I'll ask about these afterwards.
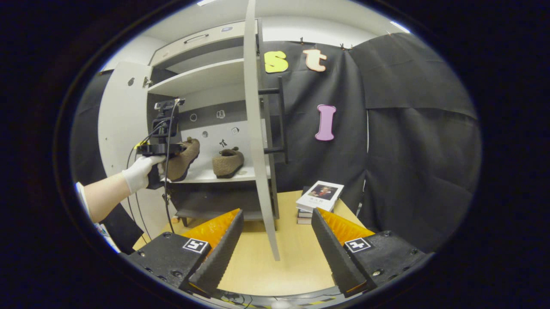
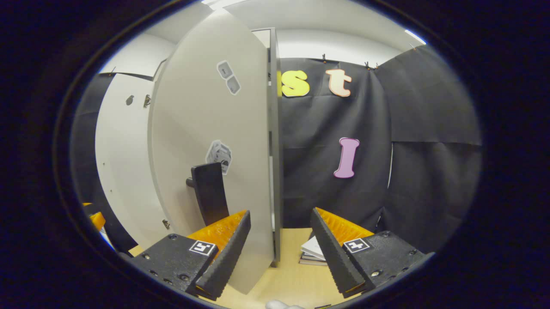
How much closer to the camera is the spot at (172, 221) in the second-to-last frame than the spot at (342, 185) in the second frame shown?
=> 0.284 m
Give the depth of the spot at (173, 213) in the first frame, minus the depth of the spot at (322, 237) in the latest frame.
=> 0.351 m
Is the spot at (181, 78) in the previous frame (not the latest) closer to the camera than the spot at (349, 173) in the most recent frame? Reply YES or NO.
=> YES
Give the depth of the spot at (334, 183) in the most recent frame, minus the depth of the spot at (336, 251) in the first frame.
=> 0.757 m
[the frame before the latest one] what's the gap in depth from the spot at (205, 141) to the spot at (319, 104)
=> 0.207 m
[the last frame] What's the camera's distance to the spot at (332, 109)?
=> 0.802 m
